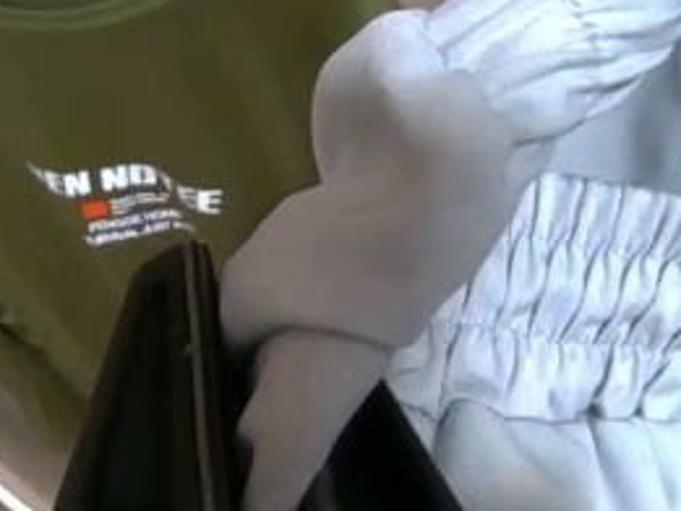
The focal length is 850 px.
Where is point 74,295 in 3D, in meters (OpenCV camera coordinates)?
(-0.208, 0.031, 0.642)

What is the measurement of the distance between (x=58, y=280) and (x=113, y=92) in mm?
216

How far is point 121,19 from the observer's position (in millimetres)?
431

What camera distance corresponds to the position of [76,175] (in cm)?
53.7

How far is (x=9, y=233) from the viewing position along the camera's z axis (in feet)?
1.97

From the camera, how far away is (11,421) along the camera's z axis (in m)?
0.82

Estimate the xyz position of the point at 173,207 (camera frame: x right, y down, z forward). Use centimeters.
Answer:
(-10.9, -3.2, 54.6)

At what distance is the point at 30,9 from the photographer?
440 mm

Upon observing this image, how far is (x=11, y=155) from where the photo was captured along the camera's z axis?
1.747 ft

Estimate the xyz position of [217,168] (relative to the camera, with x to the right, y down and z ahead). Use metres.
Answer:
(-0.074, -0.052, 0.510)

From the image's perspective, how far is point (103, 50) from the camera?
449 millimetres

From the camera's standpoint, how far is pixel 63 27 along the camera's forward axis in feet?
1.45

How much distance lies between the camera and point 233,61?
445mm
